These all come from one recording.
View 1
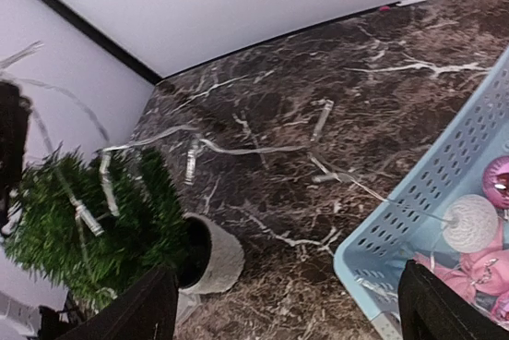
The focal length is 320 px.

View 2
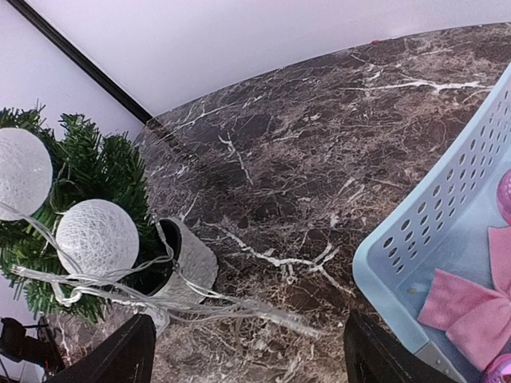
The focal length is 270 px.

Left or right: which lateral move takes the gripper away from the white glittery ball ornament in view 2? right
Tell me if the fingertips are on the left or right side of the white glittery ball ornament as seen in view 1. left
